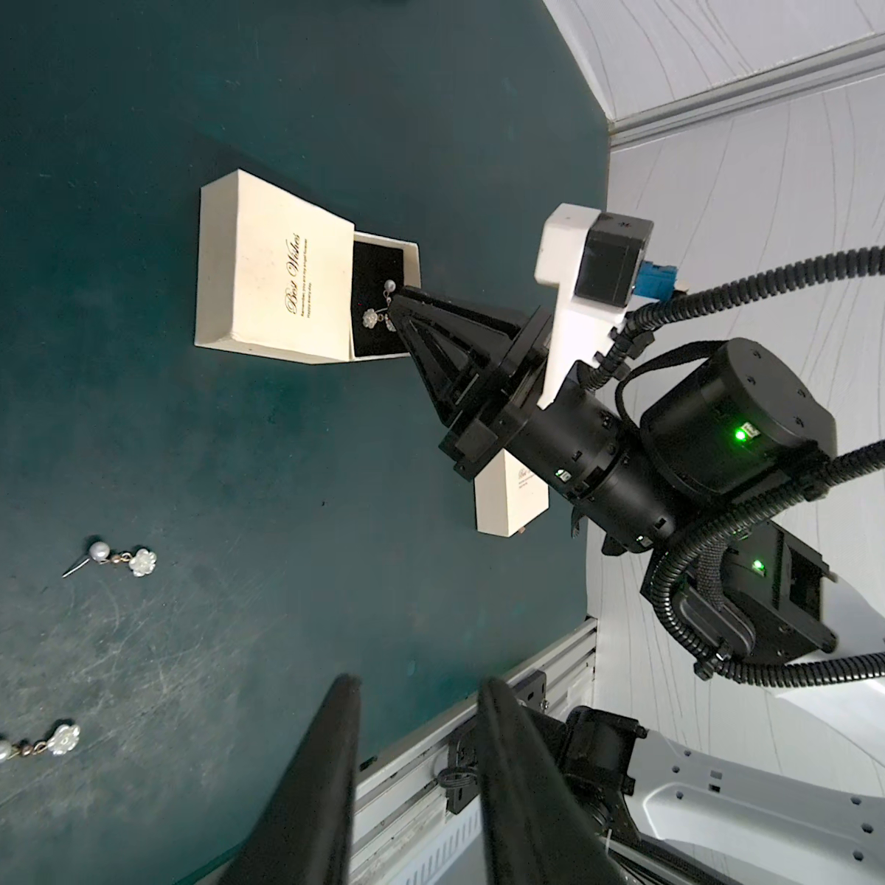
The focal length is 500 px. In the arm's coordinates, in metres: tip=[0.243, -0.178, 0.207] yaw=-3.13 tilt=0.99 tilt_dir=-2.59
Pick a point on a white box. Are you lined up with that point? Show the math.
White box: pixel (510, 493)
Spot straight below the gripper: (62, 545)
Error right in the picture ≈ 0.339 m
Error up in the picture ≈ -0.017 m (as if seen from straight overhead; perspective puts the point's pixel above the landing spot)
Picture right, in the arm's axes = (cos(yaw), sin(yaw)) = (cos(-3.13), sin(-3.13)) = (-1.000, -0.012)
Picture up, in the arm's axes = (-sin(yaw), cos(yaw)) = (0.012, -1.000)
Move = error right × picture right + error up × picture up = 0.339 × (-1.000, -0.012) + (-0.017) × (0.012, -1.000) = (-0.339, 0.013) m
New position = tip + move = (0.243, -0.178) + (-0.339, 0.013) = (-0.096, -0.165) m
Length of the move = √((-0.339)² + 0.013²) = 0.339 m
Lined up (within 0.02 m)? 0.339 ≥ 0.02, so no
